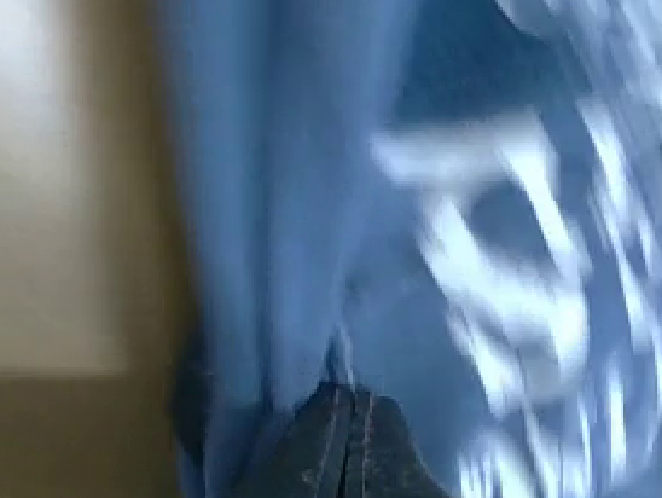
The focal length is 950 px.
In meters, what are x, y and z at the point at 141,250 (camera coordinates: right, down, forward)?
(-0.026, 0.000, 0.133)

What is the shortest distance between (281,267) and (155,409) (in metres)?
0.028

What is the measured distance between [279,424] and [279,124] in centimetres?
4.4

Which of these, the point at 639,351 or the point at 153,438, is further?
the point at 639,351

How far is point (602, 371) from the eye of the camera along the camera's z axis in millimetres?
185

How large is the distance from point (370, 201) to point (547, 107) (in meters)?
0.039

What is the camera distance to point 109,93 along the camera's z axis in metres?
0.126

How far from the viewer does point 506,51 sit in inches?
6.12

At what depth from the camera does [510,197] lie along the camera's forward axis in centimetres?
16.2

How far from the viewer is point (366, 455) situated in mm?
111

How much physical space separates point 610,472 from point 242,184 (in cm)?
10.8

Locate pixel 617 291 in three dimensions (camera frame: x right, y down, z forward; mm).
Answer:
(56, 8, 181)

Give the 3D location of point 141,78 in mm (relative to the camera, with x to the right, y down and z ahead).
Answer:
(-25, -22, 128)

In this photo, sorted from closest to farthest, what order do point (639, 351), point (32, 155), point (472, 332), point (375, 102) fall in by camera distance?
point (32, 155) < point (375, 102) < point (472, 332) < point (639, 351)

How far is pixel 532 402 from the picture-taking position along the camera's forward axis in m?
0.176

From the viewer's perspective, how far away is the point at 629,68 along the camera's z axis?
0.170m

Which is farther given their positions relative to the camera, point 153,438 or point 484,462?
point 484,462

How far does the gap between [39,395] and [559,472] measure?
10.5 cm

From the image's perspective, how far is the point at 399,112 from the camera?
0.482ft

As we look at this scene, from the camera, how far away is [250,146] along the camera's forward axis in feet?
0.448

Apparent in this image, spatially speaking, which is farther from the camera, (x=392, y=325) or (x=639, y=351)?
(x=639, y=351)

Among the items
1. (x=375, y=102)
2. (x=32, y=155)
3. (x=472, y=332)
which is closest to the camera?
(x=32, y=155)
